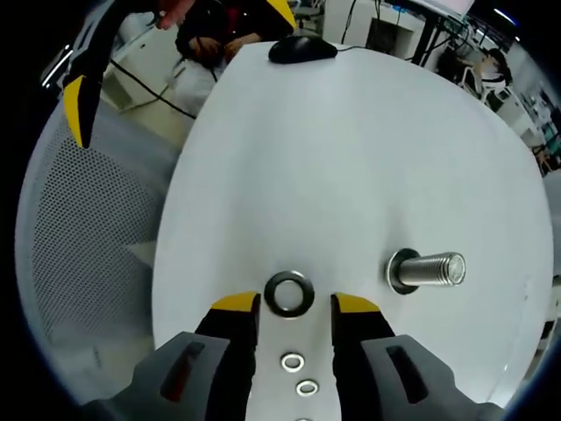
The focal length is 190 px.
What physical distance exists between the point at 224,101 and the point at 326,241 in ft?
0.647

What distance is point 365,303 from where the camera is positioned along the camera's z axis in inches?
3.33

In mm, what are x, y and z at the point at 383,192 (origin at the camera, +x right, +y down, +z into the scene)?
(83, -19, 145)

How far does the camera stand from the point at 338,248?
0.134m

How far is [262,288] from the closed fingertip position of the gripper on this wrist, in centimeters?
2.4

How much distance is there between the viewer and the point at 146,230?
0.151 m

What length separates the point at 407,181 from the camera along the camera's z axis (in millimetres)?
147

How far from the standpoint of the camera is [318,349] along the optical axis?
11.2cm

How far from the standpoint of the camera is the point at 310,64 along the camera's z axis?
0.206 m

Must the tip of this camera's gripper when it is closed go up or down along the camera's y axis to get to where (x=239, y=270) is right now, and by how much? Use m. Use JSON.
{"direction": "up", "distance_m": 0.020}

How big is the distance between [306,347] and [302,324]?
0.068ft

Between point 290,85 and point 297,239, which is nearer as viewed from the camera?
point 297,239

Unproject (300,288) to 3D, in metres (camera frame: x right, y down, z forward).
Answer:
(0.009, 0.053, 0.127)

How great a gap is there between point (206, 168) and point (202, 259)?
83 millimetres

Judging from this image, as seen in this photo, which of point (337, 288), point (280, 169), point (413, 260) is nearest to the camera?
point (413, 260)

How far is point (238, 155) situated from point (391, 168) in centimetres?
14.2

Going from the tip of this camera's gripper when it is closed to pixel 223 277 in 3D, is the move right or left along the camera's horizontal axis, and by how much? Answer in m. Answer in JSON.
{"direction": "left", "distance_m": 0.052}

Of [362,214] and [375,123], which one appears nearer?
[362,214]

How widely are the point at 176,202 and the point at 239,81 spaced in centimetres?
18.1

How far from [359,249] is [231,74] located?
0.282 meters

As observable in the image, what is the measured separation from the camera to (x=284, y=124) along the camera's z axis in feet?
0.558

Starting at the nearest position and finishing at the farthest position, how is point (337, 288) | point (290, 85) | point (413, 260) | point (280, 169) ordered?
point (413, 260), point (337, 288), point (280, 169), point (290, 85)

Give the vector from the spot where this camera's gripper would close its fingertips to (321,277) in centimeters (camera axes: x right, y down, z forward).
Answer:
(2.1, -1.6, 0.3)

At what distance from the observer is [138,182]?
14.3cm

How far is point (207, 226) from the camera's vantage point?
0.144 m

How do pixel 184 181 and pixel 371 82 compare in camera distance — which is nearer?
pixel 184 181

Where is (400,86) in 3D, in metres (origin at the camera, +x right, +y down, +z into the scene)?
(0.169, -0.192, 0.191)
